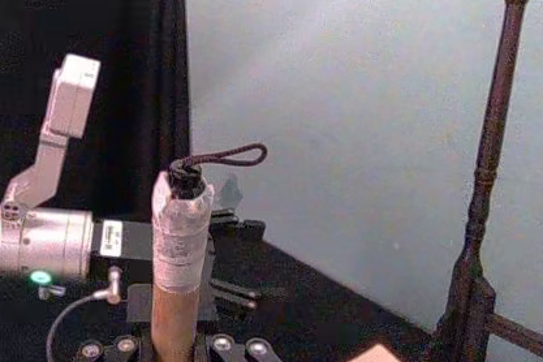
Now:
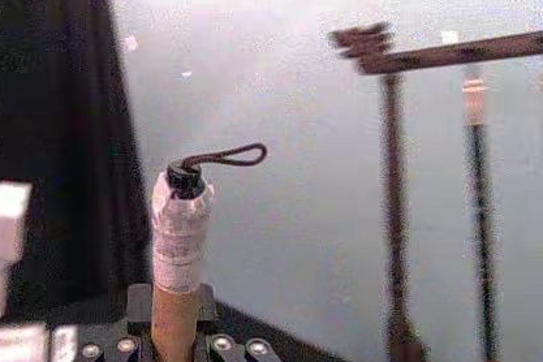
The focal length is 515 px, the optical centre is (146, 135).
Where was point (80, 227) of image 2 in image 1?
[123, 140]
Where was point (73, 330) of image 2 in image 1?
[120, 225]
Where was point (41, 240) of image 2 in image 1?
[83, 147]
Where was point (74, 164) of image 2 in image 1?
[126, 77]
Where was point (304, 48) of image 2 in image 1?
out of view
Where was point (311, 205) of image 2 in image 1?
[376, 143]
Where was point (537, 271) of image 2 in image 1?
out of view
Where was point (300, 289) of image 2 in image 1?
[345, 229]
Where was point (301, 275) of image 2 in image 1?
[350, 214]
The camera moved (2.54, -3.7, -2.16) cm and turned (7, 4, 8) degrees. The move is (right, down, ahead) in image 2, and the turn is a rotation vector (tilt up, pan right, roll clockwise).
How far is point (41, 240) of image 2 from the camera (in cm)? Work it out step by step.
Match in image 1: (83, 147)
Lens distortion: small
Without the rotation = (83, 147) rotated by (-7, -4, -8) degrees = (52, 222)
Disparity in y = 222 − 240 = -18 px
Pixels from centre = 222 − 135 = 87 px
Depth = (focal length × move down − pixels from centre × move ahead) / disparity = (515 × (-3.7) − 87 × (-2.16)) / (-18) = (-1905.5 − (-187.92)) / (-18) = -1717.58 / (-18) = 95.4 cm
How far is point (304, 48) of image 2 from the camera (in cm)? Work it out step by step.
Match in image 1: out of view, so can't triangulate
Estimated depth ≈ 61.4 cm
